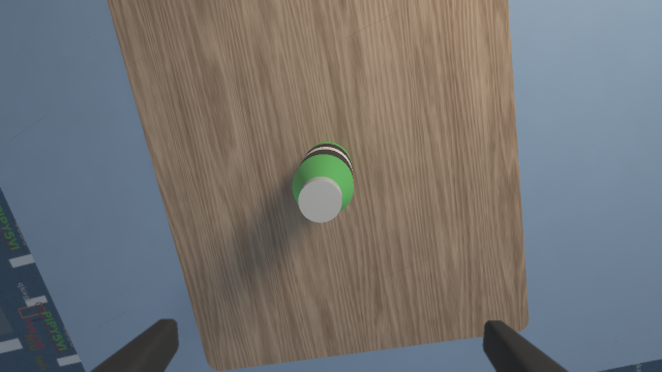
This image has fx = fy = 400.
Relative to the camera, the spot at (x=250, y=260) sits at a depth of 43.3cm.
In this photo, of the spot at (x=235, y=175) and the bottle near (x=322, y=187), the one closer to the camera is the bottle near (x=322, y=187).
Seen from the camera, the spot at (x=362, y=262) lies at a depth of 43.0cm.
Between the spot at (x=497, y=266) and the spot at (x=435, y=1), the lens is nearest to the spot at (x=435, y=1).
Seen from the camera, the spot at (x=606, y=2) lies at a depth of 36.4cm.
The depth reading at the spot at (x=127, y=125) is 40.3cm.
